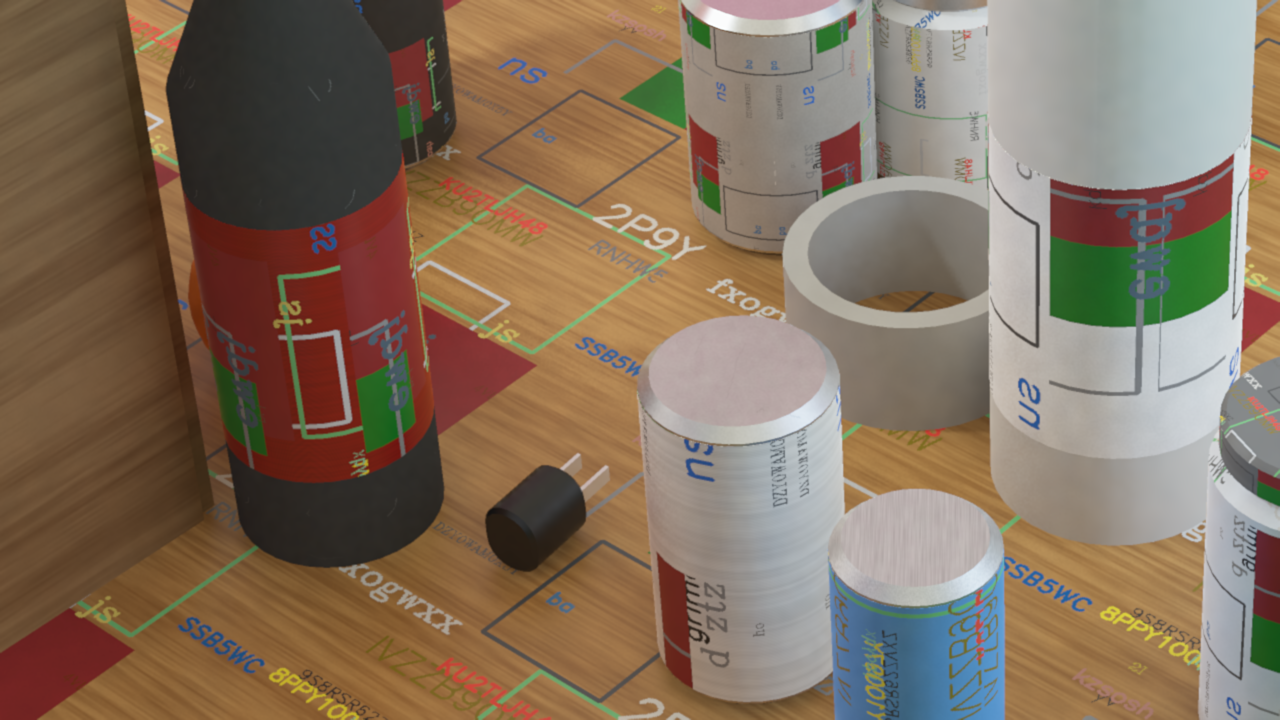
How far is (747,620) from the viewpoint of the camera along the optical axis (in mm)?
1236

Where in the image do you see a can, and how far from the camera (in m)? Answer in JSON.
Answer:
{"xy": [742, 505], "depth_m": 1.205}

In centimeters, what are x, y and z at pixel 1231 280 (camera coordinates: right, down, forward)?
(20.1, -2.7, 126.8)

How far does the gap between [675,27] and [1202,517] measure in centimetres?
38.5

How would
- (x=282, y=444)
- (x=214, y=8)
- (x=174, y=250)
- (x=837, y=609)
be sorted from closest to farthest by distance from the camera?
(x=837, y=609) → (x=214, y=8) → (x=282, y=444) → (x=174, y=250)

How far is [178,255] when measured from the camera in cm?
148.9

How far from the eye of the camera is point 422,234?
1.489 meters

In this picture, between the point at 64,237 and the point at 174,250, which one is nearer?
the point at 64,237

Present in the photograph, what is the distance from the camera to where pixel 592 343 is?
142.7 cm

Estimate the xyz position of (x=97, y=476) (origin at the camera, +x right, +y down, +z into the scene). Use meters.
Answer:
(-0.191, 0.041, 1.309)

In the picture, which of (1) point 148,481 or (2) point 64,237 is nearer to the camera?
(2) point 64,237

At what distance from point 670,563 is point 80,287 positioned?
0.222m

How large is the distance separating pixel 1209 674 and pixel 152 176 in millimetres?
393

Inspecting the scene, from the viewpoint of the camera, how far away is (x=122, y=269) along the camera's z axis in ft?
4.184

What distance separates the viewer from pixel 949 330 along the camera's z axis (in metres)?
1.346

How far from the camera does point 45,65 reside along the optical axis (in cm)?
121.1

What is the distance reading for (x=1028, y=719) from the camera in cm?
125.1

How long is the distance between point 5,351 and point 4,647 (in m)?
0.120
